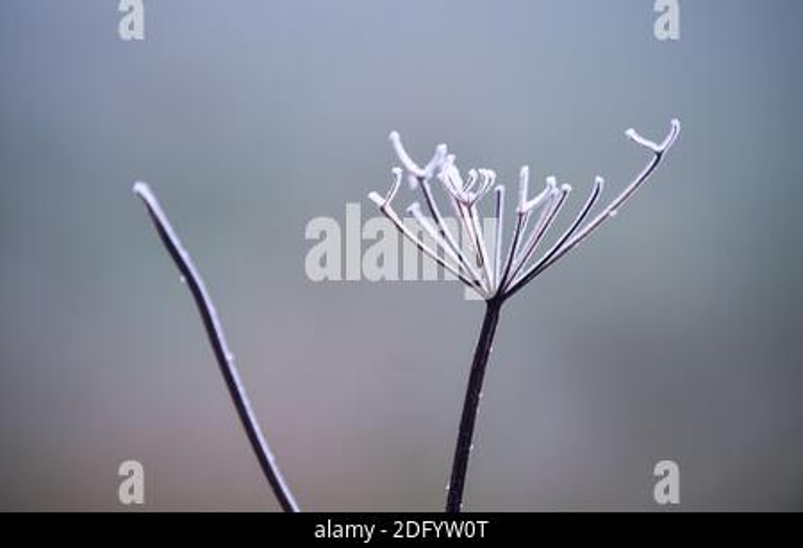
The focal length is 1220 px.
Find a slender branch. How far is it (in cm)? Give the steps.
Position in the image: (216, 347)
Endpoints: (141, 182), (291, 511)
Size in pixels = √((291 - 141)² + (511 - 182)²) = 362 px
Physical size ≈ 8.5 cm
Distance from the camera = focal length · physical size / size in pixels = 1220 · 8.5 / 362 = 28.6 cm
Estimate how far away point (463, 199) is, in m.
0.398
